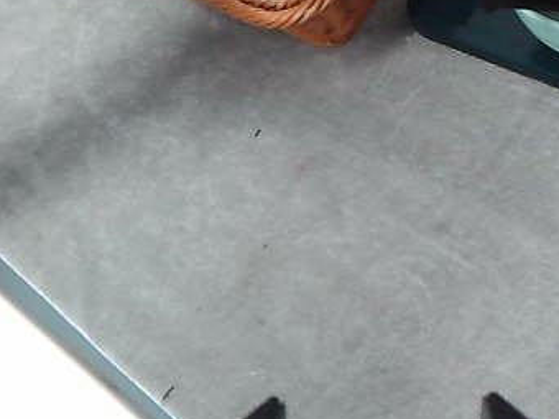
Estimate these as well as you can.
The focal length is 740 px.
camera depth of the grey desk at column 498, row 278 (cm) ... 33.9
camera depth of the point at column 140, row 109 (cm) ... 50.8
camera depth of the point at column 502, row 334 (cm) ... 32.6
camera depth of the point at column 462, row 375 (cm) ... 32.6
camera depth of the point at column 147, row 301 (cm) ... 43.0
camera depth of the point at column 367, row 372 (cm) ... 34.8
